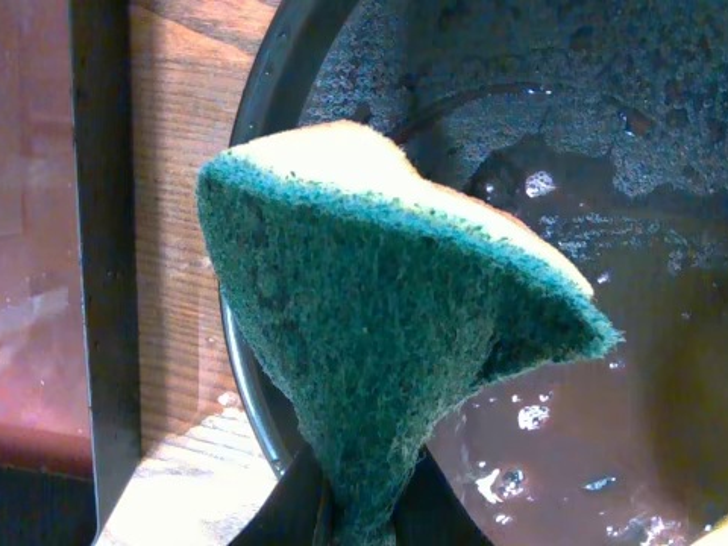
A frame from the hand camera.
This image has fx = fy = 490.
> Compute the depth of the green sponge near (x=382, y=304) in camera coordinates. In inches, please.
The green sponge near (x=382, y=304) sits 2.6 inches from the camera.
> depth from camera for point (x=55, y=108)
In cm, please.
The z-distance from the camera to point (x=55, y=108) is 19.2 centimetres.
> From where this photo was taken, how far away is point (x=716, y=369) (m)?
The camera is separated from point (x=716, y=369) by 0.187 metres.
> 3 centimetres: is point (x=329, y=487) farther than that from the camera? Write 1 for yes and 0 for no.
1
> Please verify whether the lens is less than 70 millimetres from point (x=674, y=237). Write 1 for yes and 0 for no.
0
